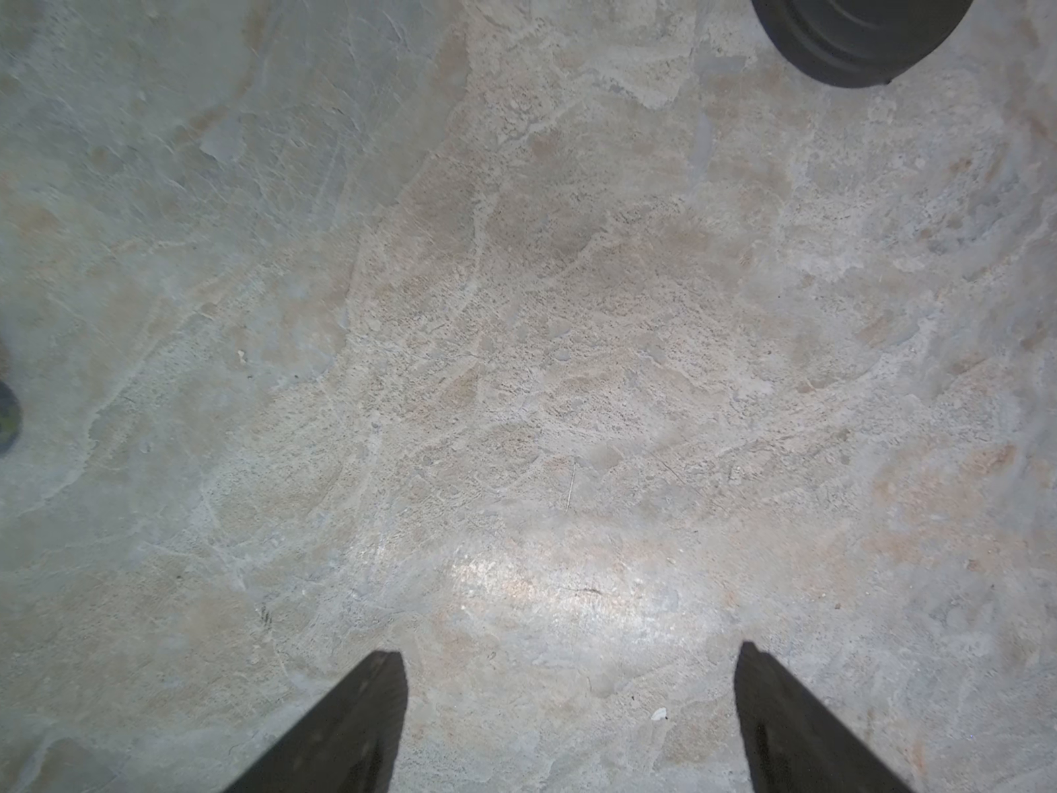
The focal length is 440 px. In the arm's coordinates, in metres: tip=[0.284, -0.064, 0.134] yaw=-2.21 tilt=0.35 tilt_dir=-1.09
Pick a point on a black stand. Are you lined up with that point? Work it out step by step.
Black stand: at (861, 33)
Spot straight below the gripper: (534, 487)
Offset right in the picture: about 0.139 m
Offset up in the picture: about 0.185 m
Picture right, in the arm's axes = (cos(yaw), sin(yaw)) = (cos(-2.21), sin(-2.21)) = (-0.597, -0.803)
Picture up, in the arm's axes = (-sin(yaw), cos(yaw)) = (0.803, -0.597)
Move = offset right * picture right + offset up * picture up = 0.139 * (-0.597, -0.803) + 0.185 * (0.803, -0.597) = (0.066, -0.222) m
Target = tip + move = (0.284, -0.064) + (0.066, -0.222) = (0.350, -0.286) m
Length of the move = sqrt(0.066^2 + (-0.222)^2) = 0.232 m
Lined up (within 0.02 m)? 0.232 >= 0.02, so no
